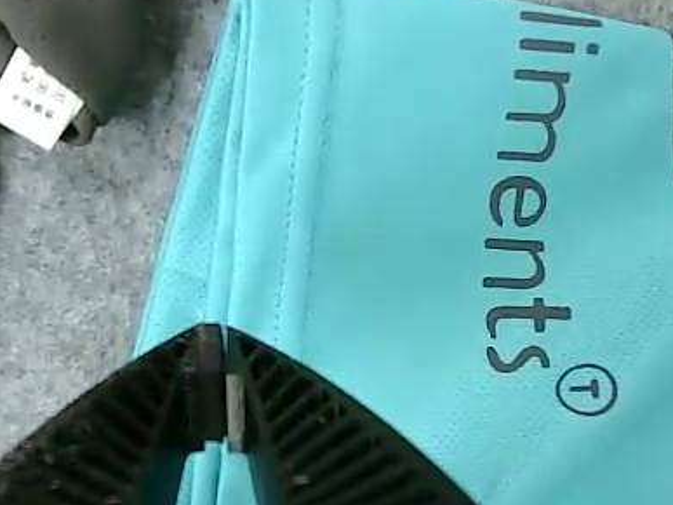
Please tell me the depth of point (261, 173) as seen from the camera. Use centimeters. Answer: 16.2 cm.
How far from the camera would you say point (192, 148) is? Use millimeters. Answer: 171 mm.
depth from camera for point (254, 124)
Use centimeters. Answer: 16.2 cm.
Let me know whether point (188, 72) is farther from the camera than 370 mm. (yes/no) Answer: No.
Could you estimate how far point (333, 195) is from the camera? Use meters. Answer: 0.162 m.
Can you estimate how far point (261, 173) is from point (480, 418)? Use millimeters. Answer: 69 mm.
